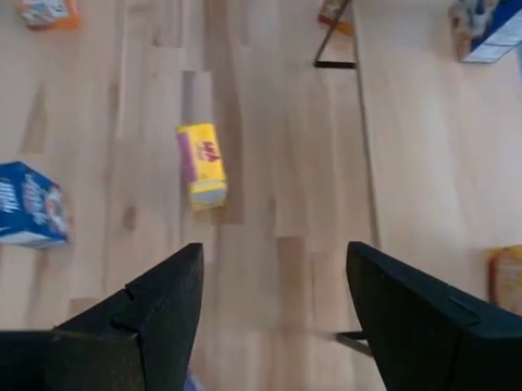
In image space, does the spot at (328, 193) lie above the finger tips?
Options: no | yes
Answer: yes
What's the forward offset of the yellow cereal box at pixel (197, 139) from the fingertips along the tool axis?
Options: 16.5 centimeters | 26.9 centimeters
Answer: 26.9 centimeters
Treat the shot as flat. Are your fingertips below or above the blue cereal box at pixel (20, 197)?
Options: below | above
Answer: below
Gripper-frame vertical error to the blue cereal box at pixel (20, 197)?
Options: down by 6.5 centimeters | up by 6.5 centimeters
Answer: down by 6.5 centimeters
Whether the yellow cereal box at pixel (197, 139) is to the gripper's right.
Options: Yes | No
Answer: No
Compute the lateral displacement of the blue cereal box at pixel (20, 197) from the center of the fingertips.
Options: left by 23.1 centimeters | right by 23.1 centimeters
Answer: left by 23.1 centimeters
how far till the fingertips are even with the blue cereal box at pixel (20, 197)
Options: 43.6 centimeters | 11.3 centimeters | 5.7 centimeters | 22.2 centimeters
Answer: 22.2 centimeters
